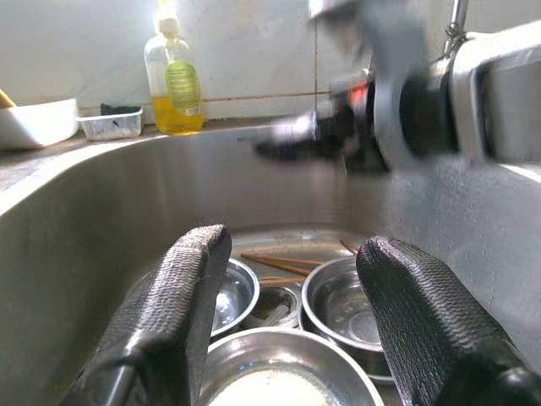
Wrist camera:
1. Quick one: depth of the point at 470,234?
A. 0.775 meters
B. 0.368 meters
B. 0.368 meters
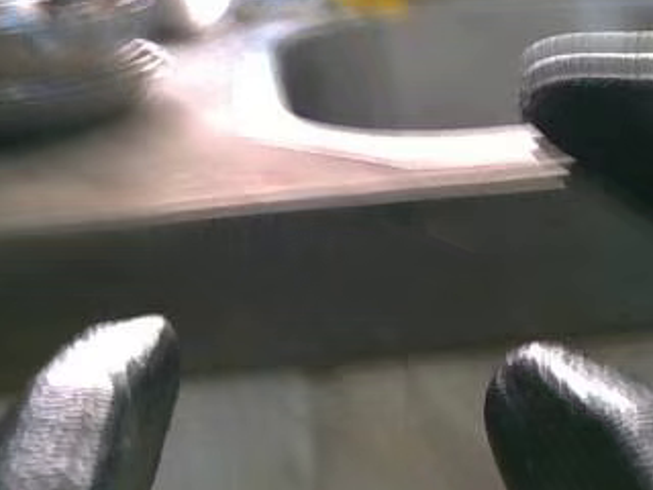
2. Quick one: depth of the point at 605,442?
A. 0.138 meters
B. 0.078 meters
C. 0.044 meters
B. 0.078 meters
